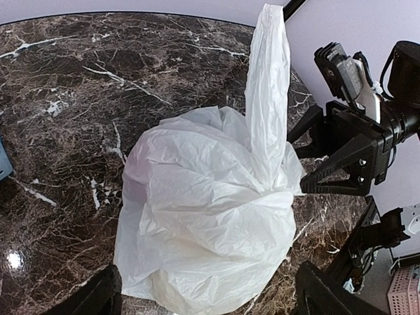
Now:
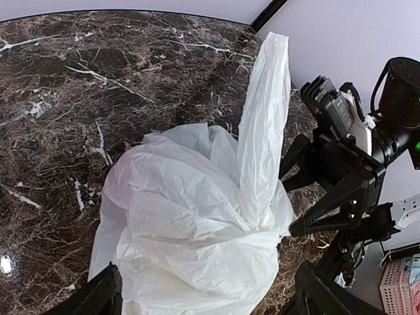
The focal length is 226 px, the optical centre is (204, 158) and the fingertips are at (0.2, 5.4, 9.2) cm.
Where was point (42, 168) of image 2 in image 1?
[58, 166]
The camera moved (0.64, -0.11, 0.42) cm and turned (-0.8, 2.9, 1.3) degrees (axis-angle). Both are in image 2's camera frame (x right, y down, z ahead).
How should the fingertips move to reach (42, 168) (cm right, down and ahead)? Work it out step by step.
Same point in image 1: (58, 166)
Lens distortion: too large to triangulate
Depth by eye ≈ 23.5 cm
Right of the camera ≈ -20.6 cm
Down from the camera ≈ 1.4 cm
From the fingertips = (right, down, depth) − fingertips = (-20.6, 1.4, 23.5) − (0.2, 5.4, 9.2) = (-20.8, -4.0, 14.3) cm
Between the fingers? no
